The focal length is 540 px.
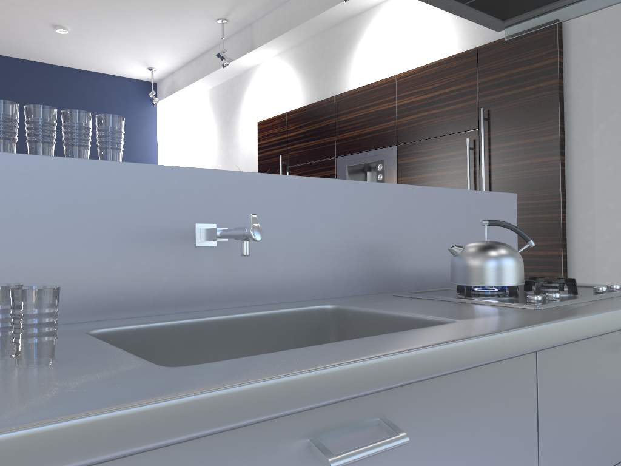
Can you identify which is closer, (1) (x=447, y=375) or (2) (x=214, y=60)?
(1) (x=447, y=375)

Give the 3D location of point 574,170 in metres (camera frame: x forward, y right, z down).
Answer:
(3.43, 1.68, -0.40)

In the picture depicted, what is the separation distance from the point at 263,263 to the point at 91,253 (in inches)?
19.4

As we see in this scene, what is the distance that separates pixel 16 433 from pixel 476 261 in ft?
4.36

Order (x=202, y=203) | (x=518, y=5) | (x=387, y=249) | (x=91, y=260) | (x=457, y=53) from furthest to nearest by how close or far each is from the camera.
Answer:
(x=457, y=53) → (x=518, y=5) → (x=387, y=249) → (x=202, y=203) → (x=91, y=260)

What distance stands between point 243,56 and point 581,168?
13.1 ft

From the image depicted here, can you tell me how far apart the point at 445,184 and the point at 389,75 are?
1198 mm

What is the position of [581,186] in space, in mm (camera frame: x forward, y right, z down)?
(3391, 1711, -292)

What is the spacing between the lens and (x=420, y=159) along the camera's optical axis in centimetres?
435

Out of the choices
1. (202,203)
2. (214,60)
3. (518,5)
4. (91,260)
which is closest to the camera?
(91,260)

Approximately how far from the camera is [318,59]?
548cm

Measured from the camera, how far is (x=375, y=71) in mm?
4840

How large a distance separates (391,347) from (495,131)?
324 centimetres

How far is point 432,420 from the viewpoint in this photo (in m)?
0.98

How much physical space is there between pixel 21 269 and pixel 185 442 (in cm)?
73

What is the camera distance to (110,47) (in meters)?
6.59

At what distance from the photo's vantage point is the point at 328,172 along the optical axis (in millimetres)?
5265

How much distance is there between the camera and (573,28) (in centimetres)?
343

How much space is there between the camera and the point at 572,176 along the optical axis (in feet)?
11.3

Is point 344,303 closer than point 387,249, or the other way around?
point 344,303

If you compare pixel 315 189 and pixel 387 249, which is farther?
pixel 387 249

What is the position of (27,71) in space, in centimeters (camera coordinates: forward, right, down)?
(698, -367, -209)

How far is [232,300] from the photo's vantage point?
5.01ft
